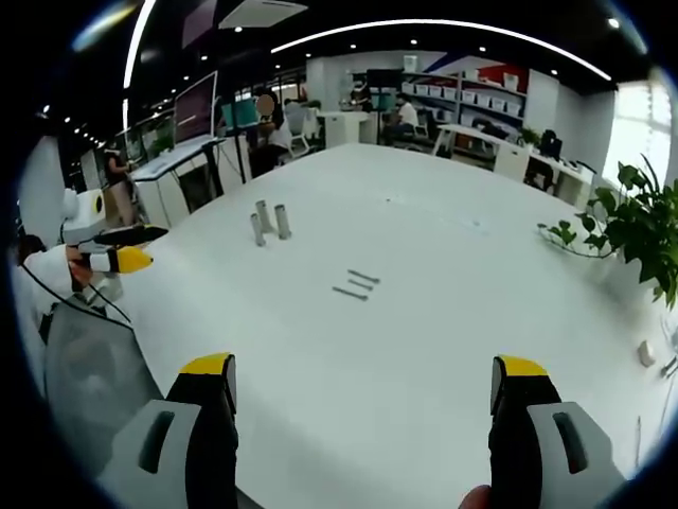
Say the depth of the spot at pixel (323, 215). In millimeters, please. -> roughly 477 mm
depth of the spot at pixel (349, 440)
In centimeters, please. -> roughly 16.3 cm
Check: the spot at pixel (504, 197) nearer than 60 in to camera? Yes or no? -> yes
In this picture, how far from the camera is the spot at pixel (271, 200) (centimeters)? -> roughly 54.6 cm
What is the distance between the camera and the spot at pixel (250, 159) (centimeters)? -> roughly 207.6 cm
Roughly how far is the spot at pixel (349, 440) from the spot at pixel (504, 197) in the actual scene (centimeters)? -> roughly 76.7 cm
